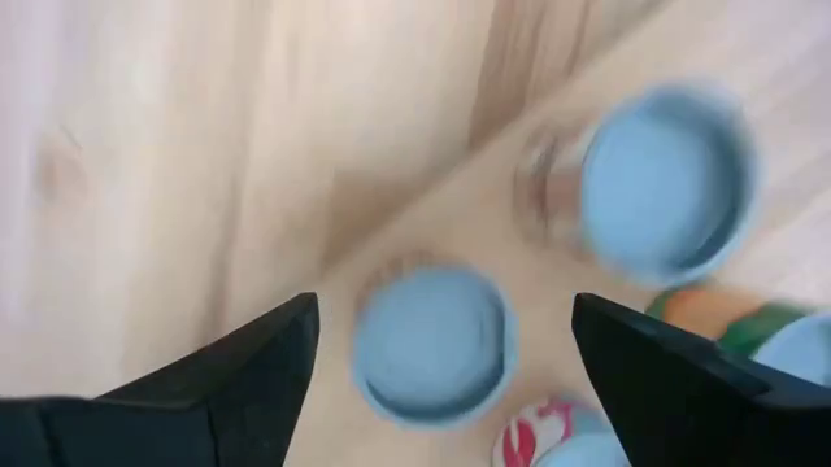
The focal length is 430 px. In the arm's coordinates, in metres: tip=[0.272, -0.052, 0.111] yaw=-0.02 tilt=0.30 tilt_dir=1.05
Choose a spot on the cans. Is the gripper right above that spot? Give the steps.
Cans: pixel (433, 344)
Going straight down, the gripper lands at: (419, 273)
Error right in the image ~ 0.005 m
Error up in the image ~ -0.028 m
Image right, in the arm's axes = (cos(yaw), sin(yaw)) = (cos(-0.02), sin(-0.02)) = (1.000, -0.020)
Image up, in the arm's axes = (-sin(yaw), cos(yaw)) = (0.020, 1.000)
Move = error right * image right + error up * image up = 0.005 * (1.000, -0.020) + (-0.028) * (0.020, 1.000) = (0.004, -0.028) m
New position = tip + move = (0.272, -0.052) + (0.004, -0.028) = (0.276, -0.080) m
Distance to move = sqrt(0.004**2 + (-0.028)**2) = 0.028 m
Lined up (within 0.02 m)? 0.028 >= 0.02, so no
